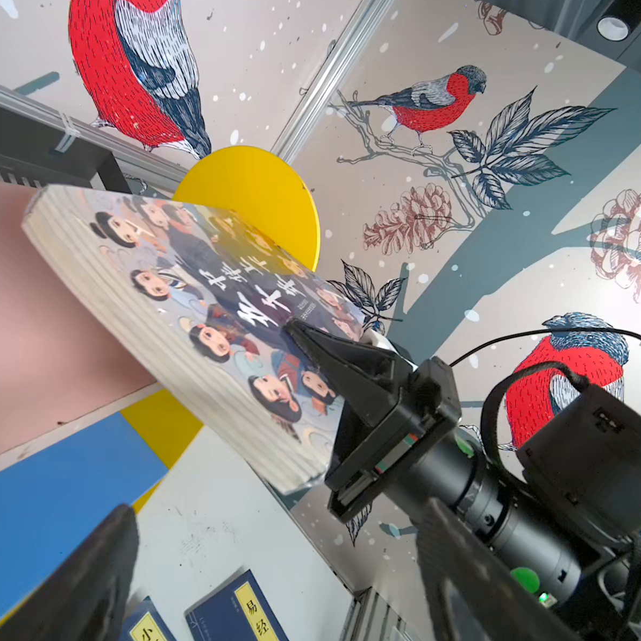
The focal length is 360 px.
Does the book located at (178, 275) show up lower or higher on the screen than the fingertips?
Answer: Higher.
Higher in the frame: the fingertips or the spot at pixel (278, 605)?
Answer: The fingertips.
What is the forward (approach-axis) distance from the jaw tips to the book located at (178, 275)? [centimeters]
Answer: Approximately 12.0 cm.
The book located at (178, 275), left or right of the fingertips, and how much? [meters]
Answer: 0.049 m to the left.
